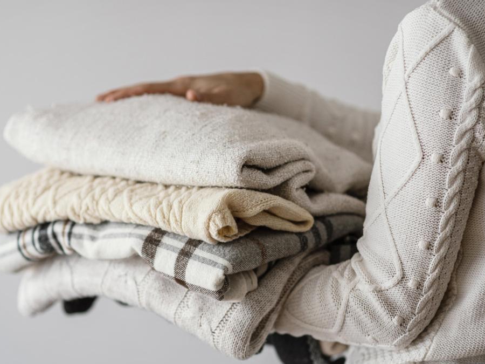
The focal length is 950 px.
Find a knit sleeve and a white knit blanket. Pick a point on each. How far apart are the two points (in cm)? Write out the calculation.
Knit sleeve: at (407, 196), depth ≈ 86.2 cm
White knit blanket: at (188, 147), depth ≈ 93.4 cm
Difference in the image plane ≈ 20.5 cm
Depth difference = 93.4 - 86.2 = 7.2 cm
Total distance = √(difference in the image plane² + depth difference²) = √(20.5² + 7.2²) = 21.7 cm
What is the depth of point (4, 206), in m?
1.062
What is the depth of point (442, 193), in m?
0.843
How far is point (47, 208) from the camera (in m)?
1.018
